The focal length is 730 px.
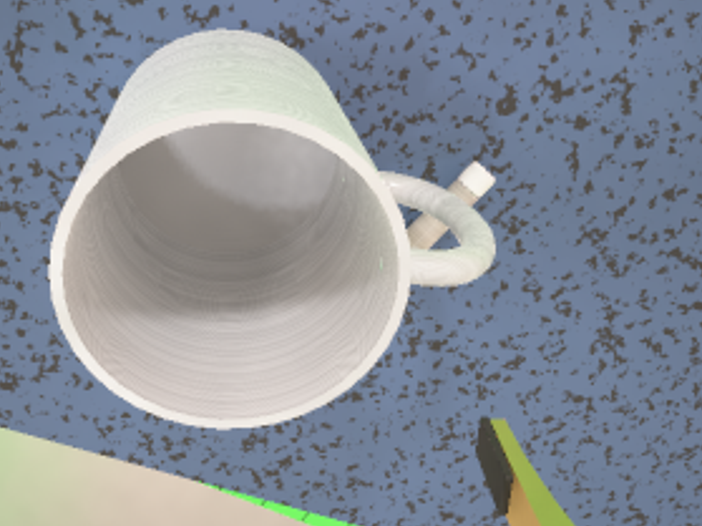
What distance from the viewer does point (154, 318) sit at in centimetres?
21.9

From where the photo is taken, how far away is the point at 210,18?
0.244m

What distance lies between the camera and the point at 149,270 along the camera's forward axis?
24.0 centimetres

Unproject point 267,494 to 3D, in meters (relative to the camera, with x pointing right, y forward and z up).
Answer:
(-0.040, 0.345, -0.110)

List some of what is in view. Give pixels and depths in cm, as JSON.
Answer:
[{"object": "mug", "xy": [240, 240], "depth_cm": 27.9}]

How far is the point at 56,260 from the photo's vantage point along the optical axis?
16.2 cm

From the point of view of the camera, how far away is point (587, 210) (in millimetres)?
303

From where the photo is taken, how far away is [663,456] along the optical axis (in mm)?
373

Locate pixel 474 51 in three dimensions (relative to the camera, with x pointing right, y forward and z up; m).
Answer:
(0.043, 0.266, 0.076)

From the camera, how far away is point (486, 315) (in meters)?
0.319

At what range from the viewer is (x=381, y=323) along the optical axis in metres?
0.189
